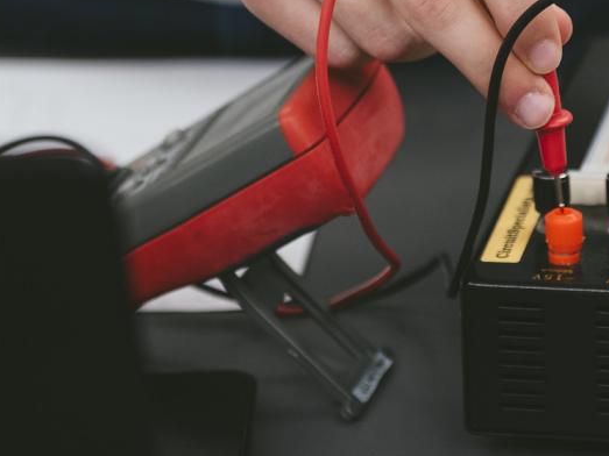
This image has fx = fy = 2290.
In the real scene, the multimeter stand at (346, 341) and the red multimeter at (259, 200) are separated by 76 mm, point to point.
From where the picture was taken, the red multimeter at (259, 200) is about 861 mm away.
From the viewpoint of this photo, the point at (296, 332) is 928 mm away.
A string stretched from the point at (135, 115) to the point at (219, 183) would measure 276 mm.
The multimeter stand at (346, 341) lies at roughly 902 mm from the camera.
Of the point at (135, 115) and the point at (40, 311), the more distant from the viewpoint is the point at (135, 115).
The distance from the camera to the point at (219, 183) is 862 mm.
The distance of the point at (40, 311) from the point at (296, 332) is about 313 mm.
